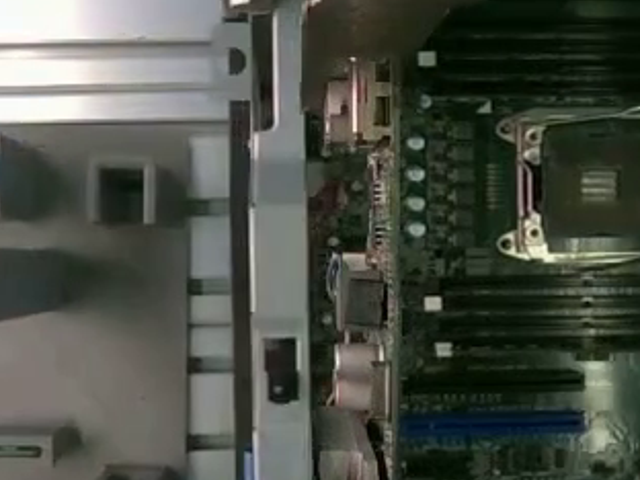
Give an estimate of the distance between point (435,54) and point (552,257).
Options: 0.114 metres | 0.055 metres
0.114 metres
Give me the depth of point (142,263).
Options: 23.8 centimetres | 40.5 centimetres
40.5 centimetres
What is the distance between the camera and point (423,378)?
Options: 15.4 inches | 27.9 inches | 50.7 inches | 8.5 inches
15.4 inches
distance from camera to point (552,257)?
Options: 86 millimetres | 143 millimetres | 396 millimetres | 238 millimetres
396 millimetres
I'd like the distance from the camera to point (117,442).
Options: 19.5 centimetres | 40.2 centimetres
40.2 centimetres
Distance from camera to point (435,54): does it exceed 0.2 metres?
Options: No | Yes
Yes
